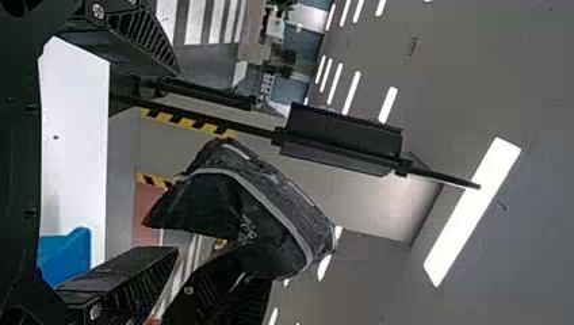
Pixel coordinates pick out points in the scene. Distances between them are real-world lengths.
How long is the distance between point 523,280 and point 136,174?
277.5 centimetres

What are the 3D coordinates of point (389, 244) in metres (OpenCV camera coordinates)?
(1.100, 0.905, 3.161)

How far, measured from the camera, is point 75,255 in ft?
1.554

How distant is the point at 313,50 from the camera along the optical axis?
11.214 m

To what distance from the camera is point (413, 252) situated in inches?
105.88

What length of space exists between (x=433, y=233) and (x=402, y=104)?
1.785 metres

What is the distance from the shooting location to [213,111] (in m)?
2.448

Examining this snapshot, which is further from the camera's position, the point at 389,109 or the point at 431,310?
the point at 389,109

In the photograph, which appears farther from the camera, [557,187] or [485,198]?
[485,198]

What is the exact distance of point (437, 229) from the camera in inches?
95.70

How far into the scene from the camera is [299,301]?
620.4cm

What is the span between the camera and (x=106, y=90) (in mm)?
553

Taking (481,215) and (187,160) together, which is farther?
(187,160)

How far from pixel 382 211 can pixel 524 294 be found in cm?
113.3

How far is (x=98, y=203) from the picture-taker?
613mm

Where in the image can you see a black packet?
(230,209)

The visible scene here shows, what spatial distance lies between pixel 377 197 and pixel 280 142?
127.8 cm

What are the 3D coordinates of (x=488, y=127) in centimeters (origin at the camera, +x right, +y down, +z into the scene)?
(149.1, -24.5, 216.2)
